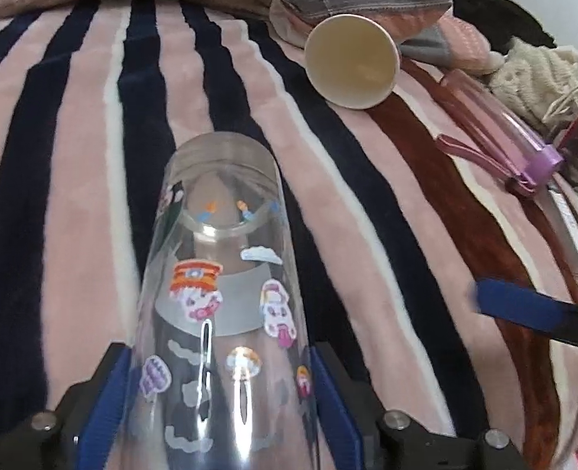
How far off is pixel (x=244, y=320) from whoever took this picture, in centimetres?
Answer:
9.9 centimetres
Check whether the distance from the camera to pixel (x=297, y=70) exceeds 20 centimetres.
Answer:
yes
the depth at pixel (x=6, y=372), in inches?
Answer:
3.7 inches
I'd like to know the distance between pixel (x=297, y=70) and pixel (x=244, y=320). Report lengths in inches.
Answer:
11.3 inches
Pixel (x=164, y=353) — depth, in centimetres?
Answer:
8.9 centimetres
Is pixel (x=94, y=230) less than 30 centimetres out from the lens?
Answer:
yes
